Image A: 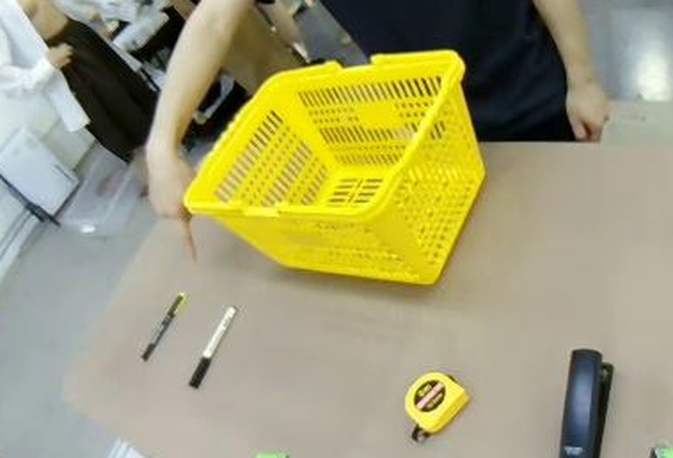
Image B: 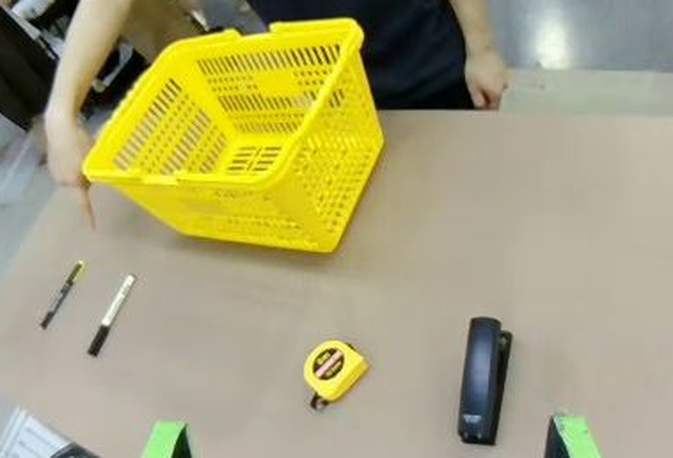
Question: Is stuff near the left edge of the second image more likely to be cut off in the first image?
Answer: no

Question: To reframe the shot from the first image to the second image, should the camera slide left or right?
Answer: right

